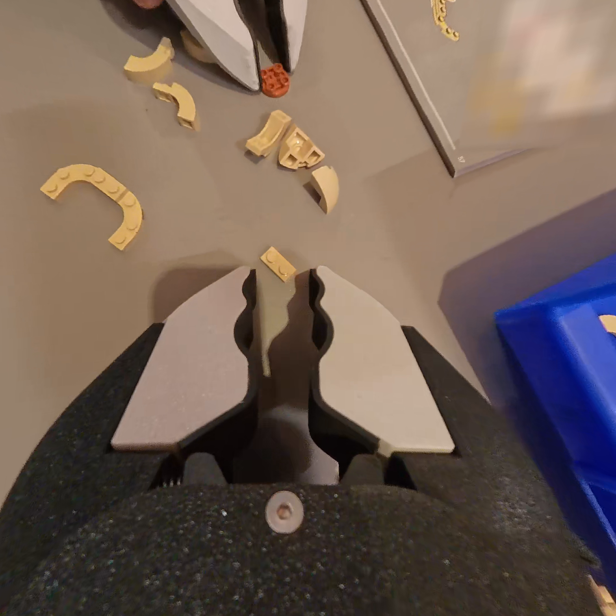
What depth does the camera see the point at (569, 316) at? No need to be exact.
approx. 0.11 metres
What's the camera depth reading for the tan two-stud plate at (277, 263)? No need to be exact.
approx. 0.15 metres
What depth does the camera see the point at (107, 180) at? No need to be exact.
approx. 0.14 metres
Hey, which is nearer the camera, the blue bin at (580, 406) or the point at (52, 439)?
the point at (52, 439)
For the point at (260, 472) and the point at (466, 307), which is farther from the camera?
the point at (466, 307)
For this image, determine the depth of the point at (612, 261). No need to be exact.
approx. 0.15 metres
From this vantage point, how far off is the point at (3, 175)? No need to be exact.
approx. 0.13 metres
